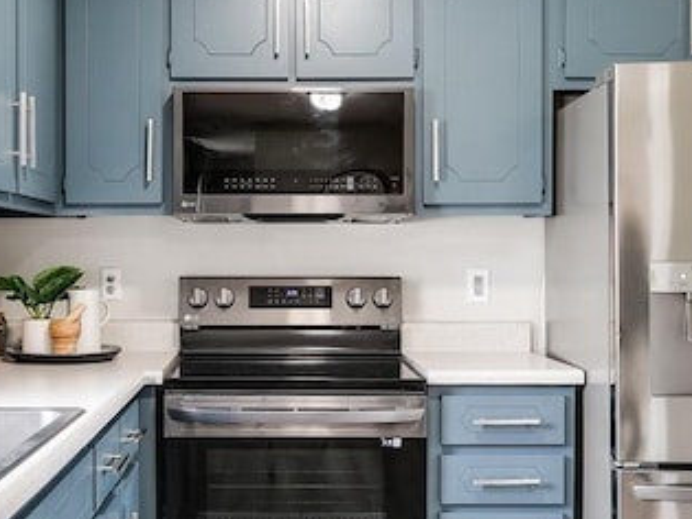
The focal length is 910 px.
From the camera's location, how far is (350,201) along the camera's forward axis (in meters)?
2.73

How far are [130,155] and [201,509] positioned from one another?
110 cm

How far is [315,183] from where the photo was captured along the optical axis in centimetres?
274

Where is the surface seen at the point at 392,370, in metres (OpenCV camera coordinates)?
(0.14, 0.33, 2.72)

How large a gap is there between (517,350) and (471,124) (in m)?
0.78

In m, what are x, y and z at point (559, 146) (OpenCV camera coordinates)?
(0.66, -0.35, 2.88)

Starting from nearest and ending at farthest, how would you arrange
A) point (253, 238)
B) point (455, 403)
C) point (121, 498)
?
1. point (121, 498)
2. point (455, 403)
3. point (253, 238)

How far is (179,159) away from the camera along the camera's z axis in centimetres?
271

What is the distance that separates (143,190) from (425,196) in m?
0.87

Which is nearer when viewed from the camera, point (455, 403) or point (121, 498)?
point (121, 498)

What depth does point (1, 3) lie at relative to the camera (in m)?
2.19

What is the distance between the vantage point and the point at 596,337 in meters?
2.48

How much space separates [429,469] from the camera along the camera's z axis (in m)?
2.54

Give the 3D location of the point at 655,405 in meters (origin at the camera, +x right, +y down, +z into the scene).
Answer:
(0.77, 0.36, 2.31)

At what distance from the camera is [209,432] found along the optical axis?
2.42 metres

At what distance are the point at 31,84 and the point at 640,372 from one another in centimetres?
177

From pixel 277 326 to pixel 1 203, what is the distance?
104 cm

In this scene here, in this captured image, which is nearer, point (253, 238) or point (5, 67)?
point (5, 67)

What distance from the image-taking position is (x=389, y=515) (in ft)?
8.06

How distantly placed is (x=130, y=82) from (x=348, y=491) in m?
1.39

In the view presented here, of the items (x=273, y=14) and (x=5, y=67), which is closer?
(x=5, y=67)

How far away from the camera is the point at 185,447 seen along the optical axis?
2423mm

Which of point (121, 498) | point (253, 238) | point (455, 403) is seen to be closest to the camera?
point (121, 498)
